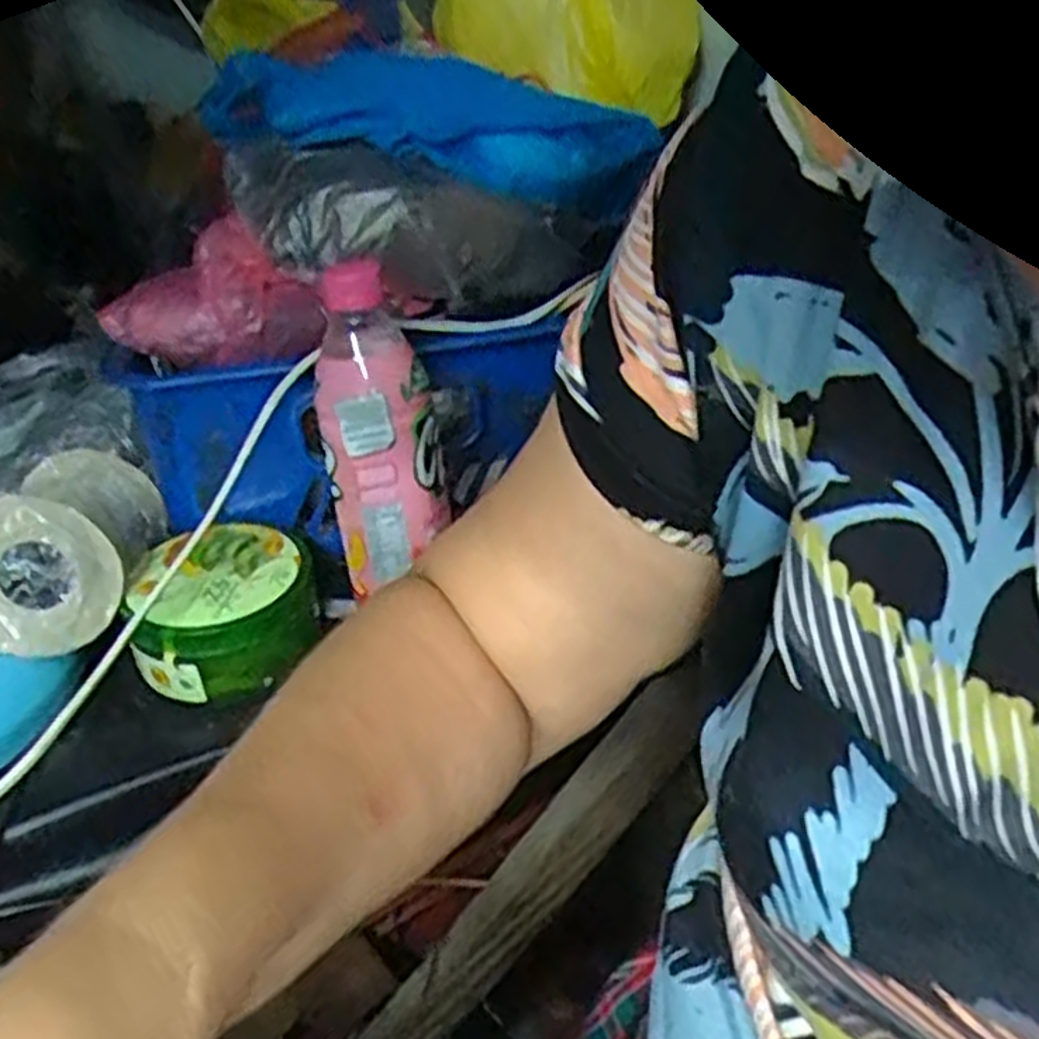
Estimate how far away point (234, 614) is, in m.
0.519
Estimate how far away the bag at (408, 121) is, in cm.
58.7
